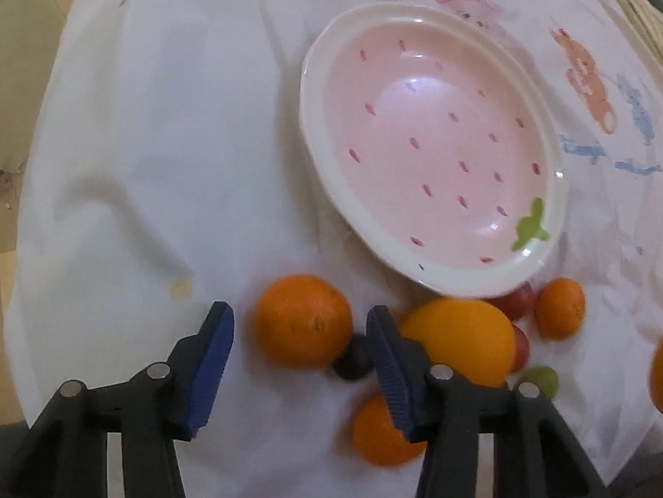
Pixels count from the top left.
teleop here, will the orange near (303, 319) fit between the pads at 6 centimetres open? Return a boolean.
True

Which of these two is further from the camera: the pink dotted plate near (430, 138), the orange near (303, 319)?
The pink dotted plate.

